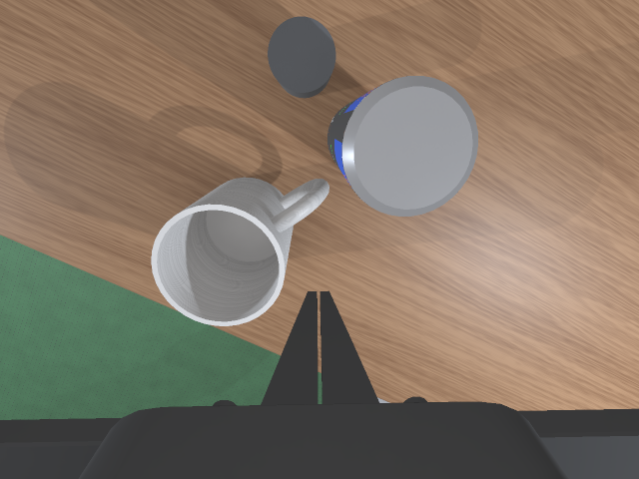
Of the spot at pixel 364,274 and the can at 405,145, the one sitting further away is the spot at pixel 364,274.
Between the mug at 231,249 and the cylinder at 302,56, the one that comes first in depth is the cylinder.
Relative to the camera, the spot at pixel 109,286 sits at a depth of 1098 mm.
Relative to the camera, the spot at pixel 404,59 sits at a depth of 239 mm.
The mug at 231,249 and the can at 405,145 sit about 187 mm from each other.
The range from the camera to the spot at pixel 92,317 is 1132 mm.
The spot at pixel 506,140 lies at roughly 259 mm from the camera.
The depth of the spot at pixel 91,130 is 249 mm.
